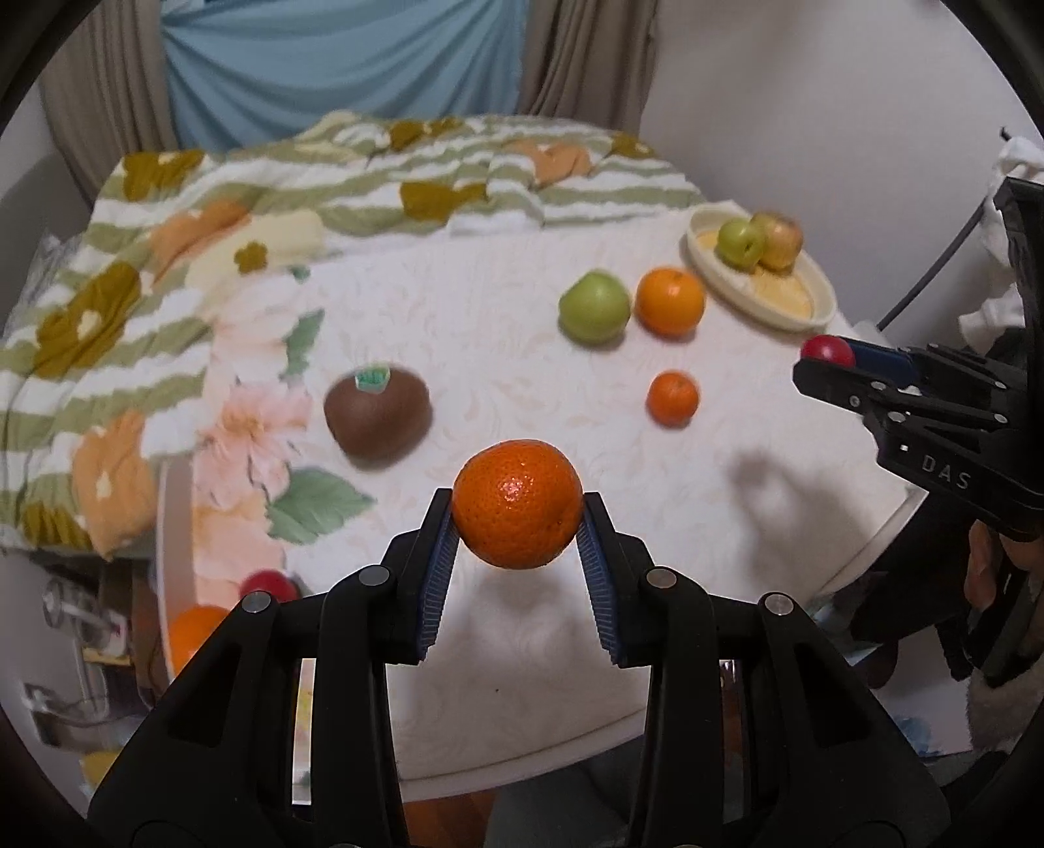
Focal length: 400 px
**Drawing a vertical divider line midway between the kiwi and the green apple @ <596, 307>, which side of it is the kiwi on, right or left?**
left

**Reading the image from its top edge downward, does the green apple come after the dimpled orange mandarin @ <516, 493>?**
no

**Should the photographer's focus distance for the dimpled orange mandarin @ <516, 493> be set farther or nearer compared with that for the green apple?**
nearer

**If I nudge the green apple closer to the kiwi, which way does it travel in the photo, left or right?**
left

